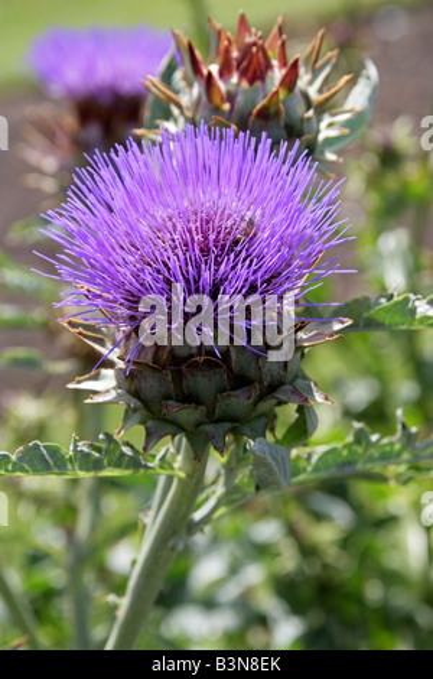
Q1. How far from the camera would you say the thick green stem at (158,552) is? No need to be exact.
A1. roughly 429 mm

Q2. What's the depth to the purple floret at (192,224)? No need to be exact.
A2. roughly 407 mm

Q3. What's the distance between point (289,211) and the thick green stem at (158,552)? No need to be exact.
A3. roughly 118 mm

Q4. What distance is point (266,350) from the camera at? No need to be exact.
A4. roughly 403 mm

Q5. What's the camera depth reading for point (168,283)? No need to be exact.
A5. roughly 407 mm

